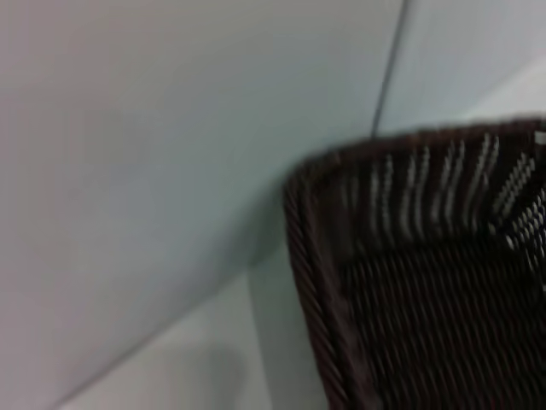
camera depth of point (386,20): 296 millimeters
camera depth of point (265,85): 268 millimeters
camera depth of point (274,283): 491 millimeters
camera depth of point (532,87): 568 millimeters
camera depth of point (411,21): 316 millimeters
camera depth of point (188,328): 460 millimeters
